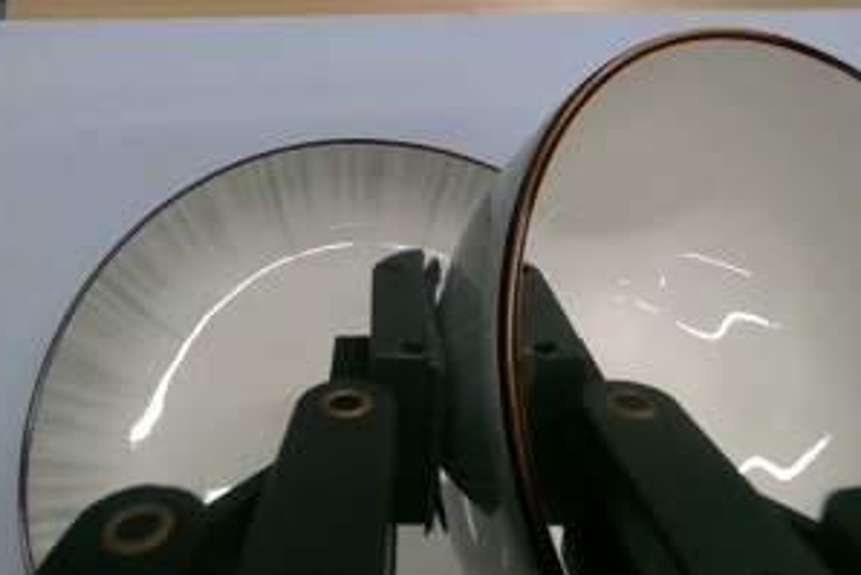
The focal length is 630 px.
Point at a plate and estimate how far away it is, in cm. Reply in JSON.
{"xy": [218, 299], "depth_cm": 19.3}
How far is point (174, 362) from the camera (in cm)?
18.3
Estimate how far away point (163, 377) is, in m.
0.18
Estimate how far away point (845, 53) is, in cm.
33.3
